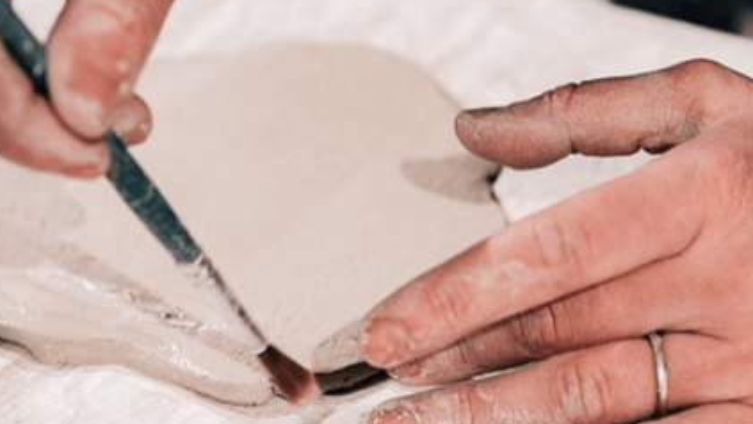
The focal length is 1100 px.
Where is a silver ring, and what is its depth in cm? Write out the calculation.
Position in the image: (659, 373)
Endpoints: (655, 332), (664, 415)
Size in the image = sqrt((664 - 655)^2 + (415 - 332)^2) = 83 px
Real size ≈ 1.8 cm
Distance from the camera = focal length * real size / size in the image = 1100 * 1.8 / 83 = 23.9 cm
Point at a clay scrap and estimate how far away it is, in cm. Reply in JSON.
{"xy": [250, 200], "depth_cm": 29.7}
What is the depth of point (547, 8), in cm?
37.4
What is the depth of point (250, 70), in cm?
34.1
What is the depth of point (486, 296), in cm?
22.4
